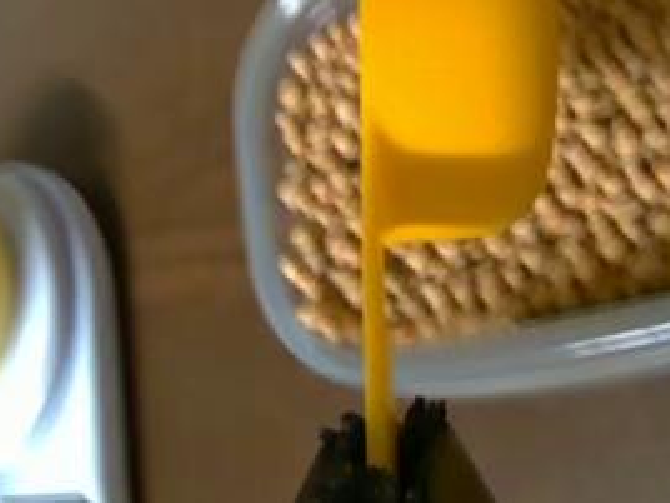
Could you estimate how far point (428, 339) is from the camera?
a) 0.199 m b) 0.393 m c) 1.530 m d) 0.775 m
a
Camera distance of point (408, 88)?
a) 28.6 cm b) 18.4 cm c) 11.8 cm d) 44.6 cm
c
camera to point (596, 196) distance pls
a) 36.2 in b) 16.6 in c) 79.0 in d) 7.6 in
d
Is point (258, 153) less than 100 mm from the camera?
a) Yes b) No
b
